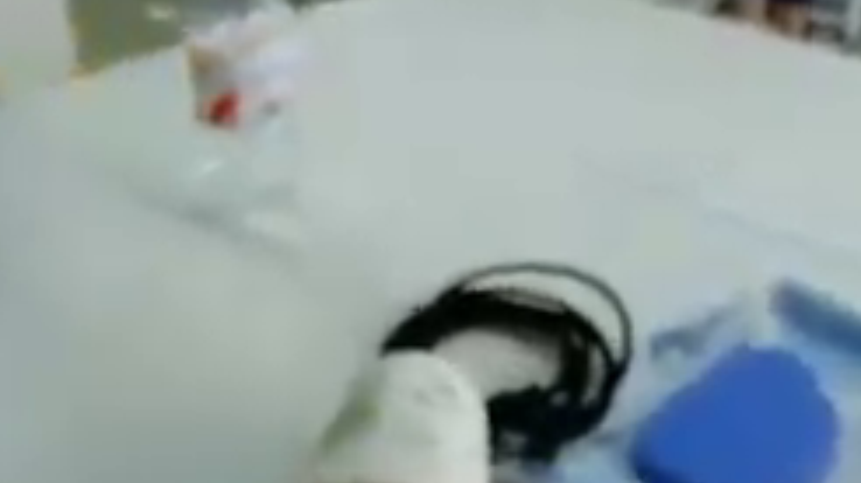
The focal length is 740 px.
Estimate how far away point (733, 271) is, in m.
0.39
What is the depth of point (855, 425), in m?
0.26
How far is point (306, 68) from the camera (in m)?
0.69
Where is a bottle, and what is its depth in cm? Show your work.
Pixel: (243, 26)
Edges: (190, 70), (299, 70)
Span in pixels = 299 − 190 = 109 px
Actual span ≈ 5.9 cm
Distance from the camera = focal length × actual span ÷ span in pixels = 740 × 5.9 ÷ 109 = 40.1 cm
